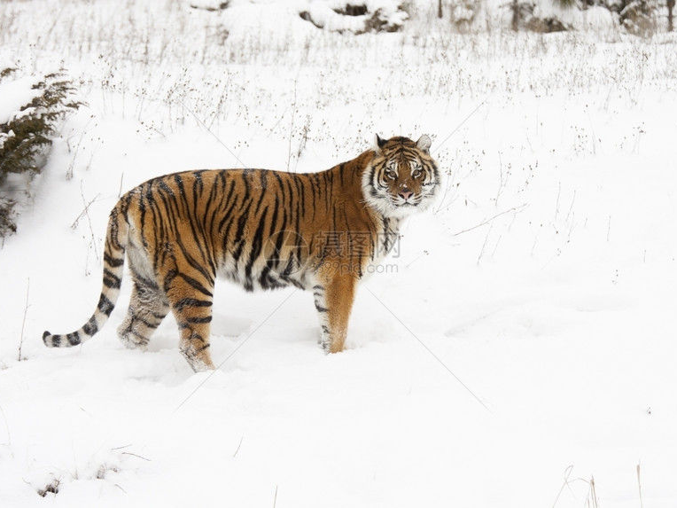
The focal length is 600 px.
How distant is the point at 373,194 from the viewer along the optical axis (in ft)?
16.0

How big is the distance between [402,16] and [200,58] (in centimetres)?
718

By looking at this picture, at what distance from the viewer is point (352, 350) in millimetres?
4701

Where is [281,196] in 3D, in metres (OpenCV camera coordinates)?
(-0.46, -0.47, 4.82)

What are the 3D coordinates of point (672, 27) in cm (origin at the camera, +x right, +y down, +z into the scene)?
(895, -607, 1612)

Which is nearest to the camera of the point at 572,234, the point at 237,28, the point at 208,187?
the point at 208,187

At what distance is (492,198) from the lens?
738 cm

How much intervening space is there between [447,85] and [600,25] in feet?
27.5

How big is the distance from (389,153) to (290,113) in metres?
5.26

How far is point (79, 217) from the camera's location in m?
6.35

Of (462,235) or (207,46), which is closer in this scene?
(462,235)

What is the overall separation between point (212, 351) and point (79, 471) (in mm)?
1799

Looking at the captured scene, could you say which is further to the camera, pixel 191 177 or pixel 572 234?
pixel 572 234

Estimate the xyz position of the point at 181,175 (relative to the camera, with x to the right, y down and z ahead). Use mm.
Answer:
(-1211, -601, 4585)

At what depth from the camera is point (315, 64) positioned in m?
13.9

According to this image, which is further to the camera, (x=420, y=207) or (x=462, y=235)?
(x=462, y=235)

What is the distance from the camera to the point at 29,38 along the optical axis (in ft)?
44.6

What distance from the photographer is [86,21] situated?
15712mm

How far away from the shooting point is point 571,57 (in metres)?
13.4

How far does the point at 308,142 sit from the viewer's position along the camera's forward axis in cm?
845

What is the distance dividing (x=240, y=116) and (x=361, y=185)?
4891mm

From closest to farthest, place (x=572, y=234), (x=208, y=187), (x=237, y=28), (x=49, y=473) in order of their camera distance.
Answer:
(x=49, y=473)
(x=208, y=187)
(x=572, y=234)
(x=237, y=28)

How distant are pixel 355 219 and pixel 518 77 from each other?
872 cm
